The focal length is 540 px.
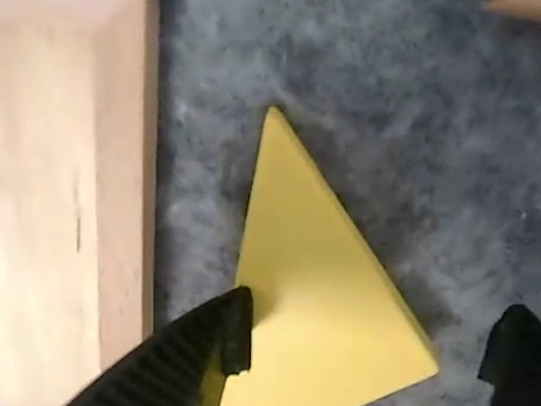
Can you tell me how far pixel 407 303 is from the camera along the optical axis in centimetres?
12.6

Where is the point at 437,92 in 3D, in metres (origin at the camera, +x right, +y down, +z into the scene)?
(0.034, -0.022, 0.108)

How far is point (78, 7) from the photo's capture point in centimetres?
9.7

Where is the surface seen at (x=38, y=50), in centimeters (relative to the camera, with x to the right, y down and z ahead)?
(-4.6, -3.0, 10.9)

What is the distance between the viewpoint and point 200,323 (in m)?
0.108

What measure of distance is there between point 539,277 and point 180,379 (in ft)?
0.273

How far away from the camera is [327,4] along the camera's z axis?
0.104m

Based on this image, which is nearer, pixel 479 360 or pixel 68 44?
pixel 68 44

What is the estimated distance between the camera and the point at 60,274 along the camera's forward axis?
0.126 m

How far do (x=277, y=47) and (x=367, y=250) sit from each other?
0.147ft

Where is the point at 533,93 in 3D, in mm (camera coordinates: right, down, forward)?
(52, -22, 107)

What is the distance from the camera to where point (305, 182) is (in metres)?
0.106

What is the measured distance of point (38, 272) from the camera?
0.126 m

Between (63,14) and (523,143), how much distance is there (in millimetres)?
92

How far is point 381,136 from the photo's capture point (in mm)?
112

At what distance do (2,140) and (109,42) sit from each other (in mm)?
36

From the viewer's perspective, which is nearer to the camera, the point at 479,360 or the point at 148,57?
the point at 148,57

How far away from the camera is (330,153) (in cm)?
11.4

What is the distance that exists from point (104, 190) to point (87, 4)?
35 mm

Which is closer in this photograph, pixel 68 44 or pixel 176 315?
pixel 68 44

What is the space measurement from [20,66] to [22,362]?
0.073 meters
